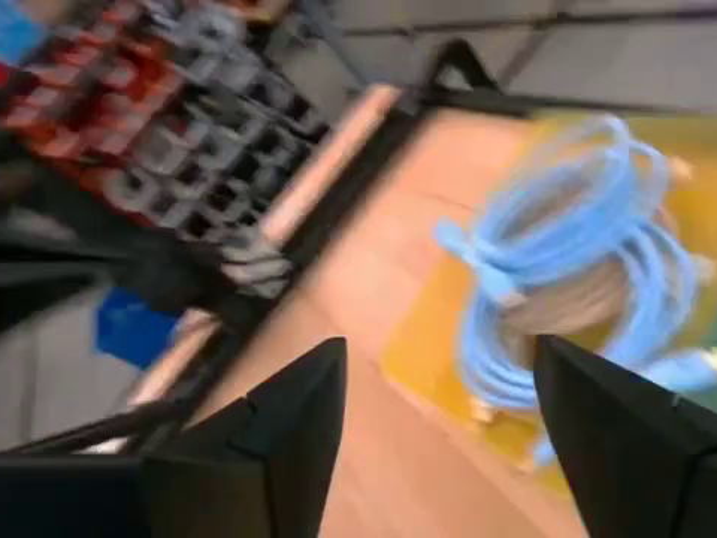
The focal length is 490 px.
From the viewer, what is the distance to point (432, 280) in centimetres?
40.9

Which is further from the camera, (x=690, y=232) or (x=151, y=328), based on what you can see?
(x=151, y=328)

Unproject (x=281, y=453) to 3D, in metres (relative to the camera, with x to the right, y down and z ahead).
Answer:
(-0.010, 0.024, 0.064)

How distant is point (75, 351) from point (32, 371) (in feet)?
2.03

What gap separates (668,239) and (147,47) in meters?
2.05

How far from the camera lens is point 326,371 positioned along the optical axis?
0.09 metres

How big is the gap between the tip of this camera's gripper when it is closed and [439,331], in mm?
315

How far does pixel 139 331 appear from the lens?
2.16 metres

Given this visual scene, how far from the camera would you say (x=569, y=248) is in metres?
0.28

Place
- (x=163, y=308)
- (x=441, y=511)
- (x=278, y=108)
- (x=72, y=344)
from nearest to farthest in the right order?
(x=441, y=511) → (x=163, y=308) → (x=278, y=108) → (x=72, y=344)

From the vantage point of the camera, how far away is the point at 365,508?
385 millimetres

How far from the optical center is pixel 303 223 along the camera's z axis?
648mm

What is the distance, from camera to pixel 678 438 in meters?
0.06

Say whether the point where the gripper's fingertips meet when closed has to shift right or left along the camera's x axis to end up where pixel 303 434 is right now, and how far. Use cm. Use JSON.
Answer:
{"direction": "left", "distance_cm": 2.6}

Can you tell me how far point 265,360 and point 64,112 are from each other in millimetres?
1780

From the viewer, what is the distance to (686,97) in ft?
4.68

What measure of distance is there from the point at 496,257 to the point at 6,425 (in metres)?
4.02

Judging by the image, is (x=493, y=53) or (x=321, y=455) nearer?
(x=321, y=455)

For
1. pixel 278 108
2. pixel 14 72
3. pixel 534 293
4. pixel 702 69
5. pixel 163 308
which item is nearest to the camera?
pixel 534 293

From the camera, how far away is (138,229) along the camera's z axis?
1.698 ft

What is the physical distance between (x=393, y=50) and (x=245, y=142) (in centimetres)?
129.0

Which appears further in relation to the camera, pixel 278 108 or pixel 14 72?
pixel 278 108

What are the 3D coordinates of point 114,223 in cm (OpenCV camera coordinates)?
(-24.6, -4.6, 50.5)

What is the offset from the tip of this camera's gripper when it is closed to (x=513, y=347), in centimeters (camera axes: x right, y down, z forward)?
(8.5, 3.3, 20.7)

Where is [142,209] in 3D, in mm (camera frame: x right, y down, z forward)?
(-902, -247, 2091)

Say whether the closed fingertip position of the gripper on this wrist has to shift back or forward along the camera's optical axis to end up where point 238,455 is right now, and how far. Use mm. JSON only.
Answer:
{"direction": "back", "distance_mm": 50}

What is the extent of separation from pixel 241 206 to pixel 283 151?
31.3 centimetres
